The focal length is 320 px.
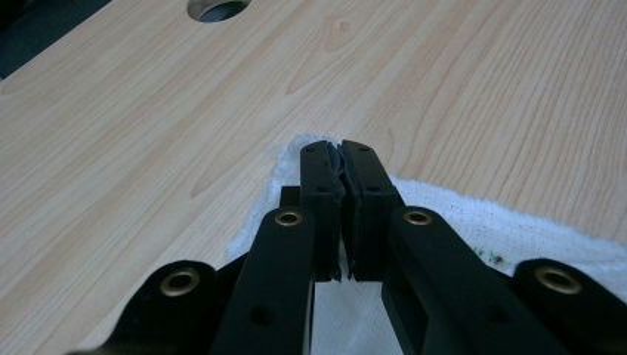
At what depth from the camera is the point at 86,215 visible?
159mm

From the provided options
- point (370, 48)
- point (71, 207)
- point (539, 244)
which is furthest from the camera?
point (370, 48)

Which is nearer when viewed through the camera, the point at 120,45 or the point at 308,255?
the point at 308,255

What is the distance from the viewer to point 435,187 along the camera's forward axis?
0.473 feet

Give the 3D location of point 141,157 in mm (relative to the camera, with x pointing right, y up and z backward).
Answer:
(-93, 11, -173)

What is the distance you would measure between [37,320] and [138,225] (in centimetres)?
5.4

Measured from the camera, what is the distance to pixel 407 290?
0.248 feet

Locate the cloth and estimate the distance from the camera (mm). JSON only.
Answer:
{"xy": [518, 222], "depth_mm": 132}

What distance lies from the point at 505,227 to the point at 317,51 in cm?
14.0

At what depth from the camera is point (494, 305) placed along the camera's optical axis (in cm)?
5.3

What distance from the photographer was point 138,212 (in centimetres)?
15.7

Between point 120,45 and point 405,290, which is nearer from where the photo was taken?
point 405,290

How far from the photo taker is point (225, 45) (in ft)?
0.685

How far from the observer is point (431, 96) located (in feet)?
0.554

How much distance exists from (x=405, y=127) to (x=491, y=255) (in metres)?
0.070

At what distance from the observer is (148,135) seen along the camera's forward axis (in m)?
0.179

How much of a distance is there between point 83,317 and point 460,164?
17.8cm

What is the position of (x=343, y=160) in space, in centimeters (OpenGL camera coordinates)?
(1.0, 0.6, -10.6)
